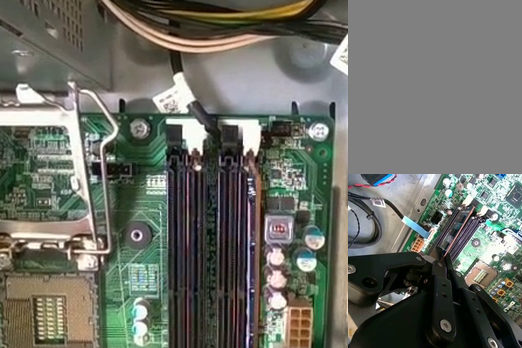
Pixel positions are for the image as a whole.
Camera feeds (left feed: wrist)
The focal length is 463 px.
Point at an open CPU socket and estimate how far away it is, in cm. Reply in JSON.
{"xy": [53, 319], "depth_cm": 19.6}
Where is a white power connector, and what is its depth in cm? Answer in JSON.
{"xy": [298, 321], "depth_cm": 18.8}
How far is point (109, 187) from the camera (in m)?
0.176
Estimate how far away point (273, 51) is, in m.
0.191
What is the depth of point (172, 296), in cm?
19.1
